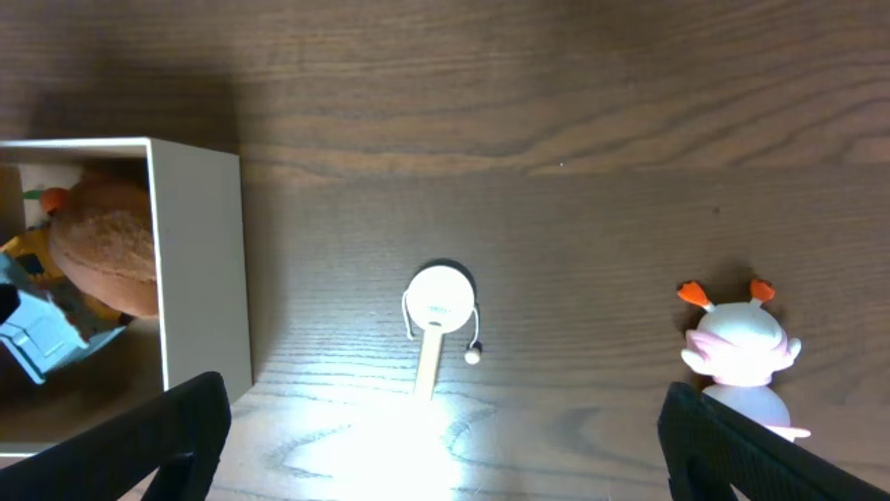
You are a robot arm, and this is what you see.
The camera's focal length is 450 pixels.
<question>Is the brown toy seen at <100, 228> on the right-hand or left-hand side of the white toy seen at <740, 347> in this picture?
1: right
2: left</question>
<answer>2</answer>
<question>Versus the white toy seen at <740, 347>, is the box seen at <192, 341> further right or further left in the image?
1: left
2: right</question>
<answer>1</answer>
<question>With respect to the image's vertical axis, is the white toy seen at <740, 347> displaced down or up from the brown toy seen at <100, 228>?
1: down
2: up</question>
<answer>1</answer>
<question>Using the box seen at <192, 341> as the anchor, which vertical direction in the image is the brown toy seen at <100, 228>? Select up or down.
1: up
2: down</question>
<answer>1</answer>
